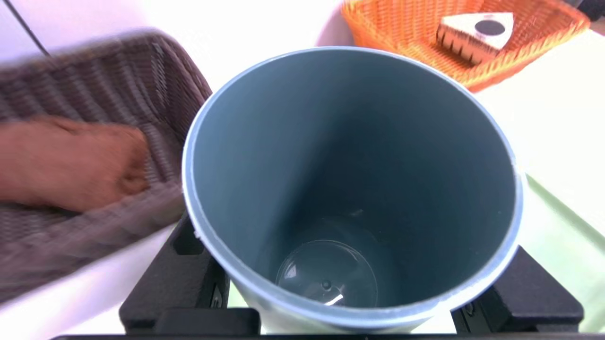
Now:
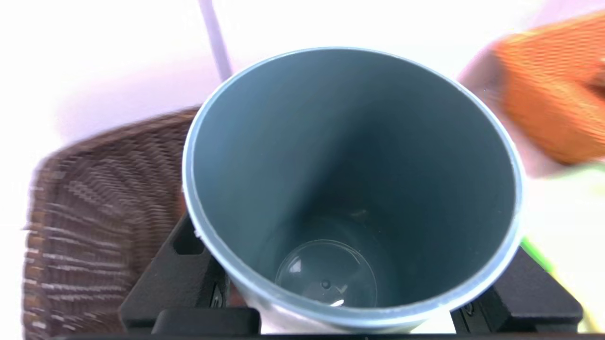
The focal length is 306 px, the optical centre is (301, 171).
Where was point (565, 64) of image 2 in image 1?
[409, 29]
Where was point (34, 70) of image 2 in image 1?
out of view
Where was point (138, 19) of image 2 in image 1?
out of view
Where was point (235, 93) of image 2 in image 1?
moved
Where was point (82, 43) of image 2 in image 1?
out of view
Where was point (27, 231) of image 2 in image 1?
out of view
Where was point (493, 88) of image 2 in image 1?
hidden
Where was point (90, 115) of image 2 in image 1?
out of view
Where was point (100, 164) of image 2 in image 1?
out of view
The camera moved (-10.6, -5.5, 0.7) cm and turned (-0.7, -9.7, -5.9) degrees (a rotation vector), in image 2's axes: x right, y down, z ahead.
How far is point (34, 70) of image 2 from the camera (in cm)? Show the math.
Match in image 1: out of view, so can't triangulate
Estimated depth ≈ 22.6 cm
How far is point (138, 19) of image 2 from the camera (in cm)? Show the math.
Match in image 1: out of view, so can't triangulate
Estimated depth ≈ 22.3 cm
